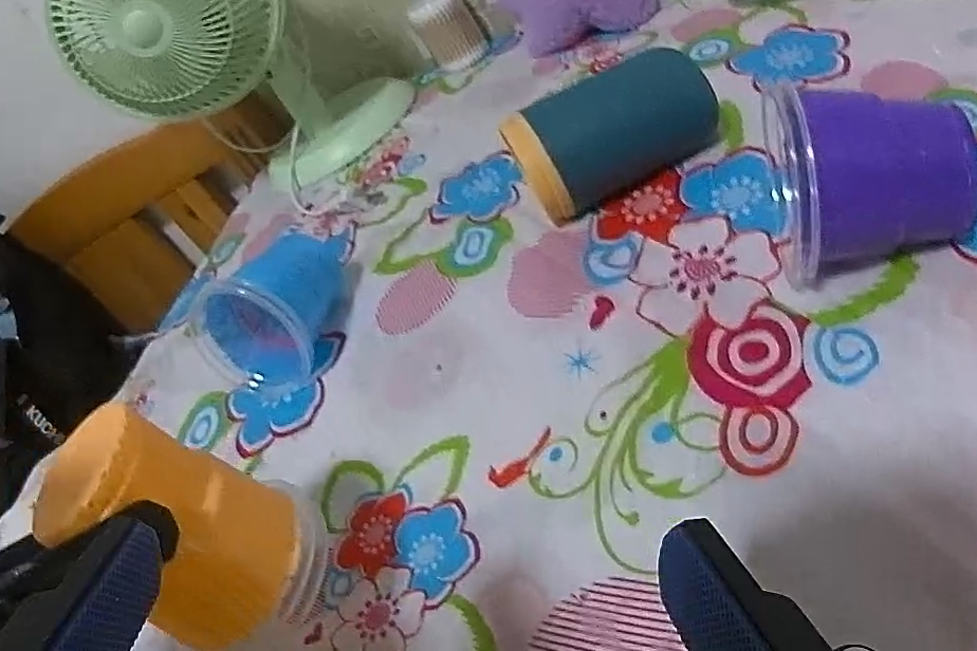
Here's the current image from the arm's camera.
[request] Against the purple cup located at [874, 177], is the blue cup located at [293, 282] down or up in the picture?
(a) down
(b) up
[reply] (a) down
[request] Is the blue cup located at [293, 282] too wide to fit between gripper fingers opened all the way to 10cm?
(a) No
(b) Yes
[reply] (a) No
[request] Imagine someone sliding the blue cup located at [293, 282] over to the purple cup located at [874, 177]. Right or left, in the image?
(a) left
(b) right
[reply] (b) right
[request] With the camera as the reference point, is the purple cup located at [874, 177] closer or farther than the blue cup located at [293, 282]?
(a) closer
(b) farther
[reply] (a) closer
